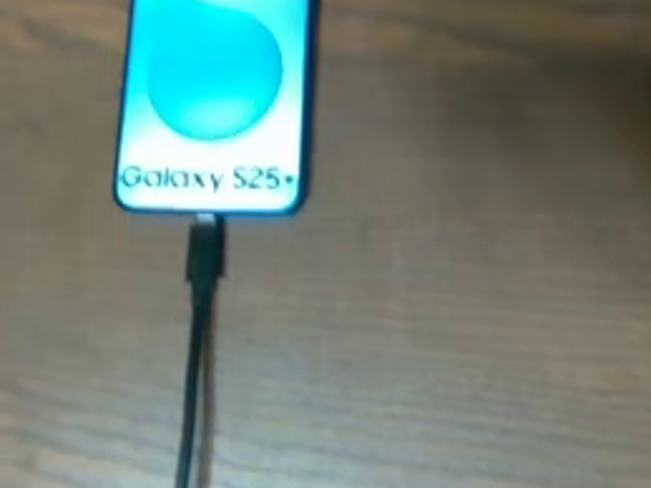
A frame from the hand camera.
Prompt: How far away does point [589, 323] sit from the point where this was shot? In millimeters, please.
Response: approximately 298 mm

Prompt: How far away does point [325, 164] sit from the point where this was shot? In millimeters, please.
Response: approximately 316 mm

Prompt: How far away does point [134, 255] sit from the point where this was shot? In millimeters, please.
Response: approximately 319 mm

